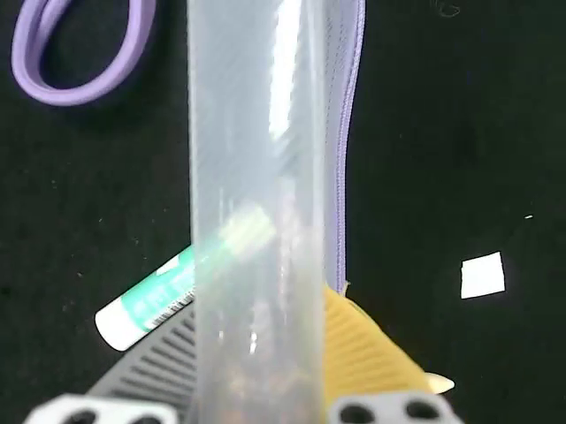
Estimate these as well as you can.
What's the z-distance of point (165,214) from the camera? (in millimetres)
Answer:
That's 175mm.
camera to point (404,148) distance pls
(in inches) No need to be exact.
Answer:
Depth: 8in.
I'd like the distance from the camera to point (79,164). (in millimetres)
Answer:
I'd estimate 165mm.
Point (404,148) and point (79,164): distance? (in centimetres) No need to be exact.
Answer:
Close to 14cm.
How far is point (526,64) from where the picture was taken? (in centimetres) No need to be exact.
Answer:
Approximately 20cm.
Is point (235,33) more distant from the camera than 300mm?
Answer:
no
